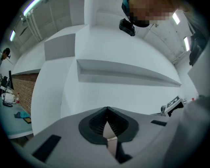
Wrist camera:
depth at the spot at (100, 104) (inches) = 16.8
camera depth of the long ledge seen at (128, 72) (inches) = 22.7
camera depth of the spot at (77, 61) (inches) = 15.6
